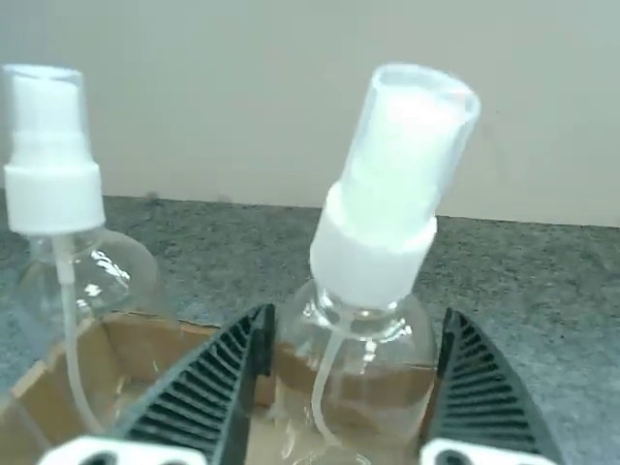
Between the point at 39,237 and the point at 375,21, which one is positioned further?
the point at 375,21

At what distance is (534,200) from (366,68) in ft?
0.452

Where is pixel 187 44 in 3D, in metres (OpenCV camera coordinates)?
(-0.085, -0.121, 0.280)

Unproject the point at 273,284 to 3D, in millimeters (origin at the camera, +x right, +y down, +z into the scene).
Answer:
(-28, 30, 257)

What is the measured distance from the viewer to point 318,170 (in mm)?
309

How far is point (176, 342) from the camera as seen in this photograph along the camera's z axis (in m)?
0.169

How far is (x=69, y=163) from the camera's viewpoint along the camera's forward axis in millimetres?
112

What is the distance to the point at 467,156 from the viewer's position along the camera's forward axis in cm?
28.0

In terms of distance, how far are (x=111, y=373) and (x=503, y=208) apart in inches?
9.89

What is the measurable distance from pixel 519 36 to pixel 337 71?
102 mm

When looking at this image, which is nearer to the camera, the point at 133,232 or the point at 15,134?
the point at 15,134

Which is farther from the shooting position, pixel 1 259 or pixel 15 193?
pixel 1 259

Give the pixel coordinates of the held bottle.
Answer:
(360, 354)

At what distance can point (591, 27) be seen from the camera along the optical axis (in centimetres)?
22.5

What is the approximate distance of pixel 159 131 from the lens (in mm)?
321

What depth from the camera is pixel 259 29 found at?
0.265 meters

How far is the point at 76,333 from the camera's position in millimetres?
126

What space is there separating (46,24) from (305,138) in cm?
19.1
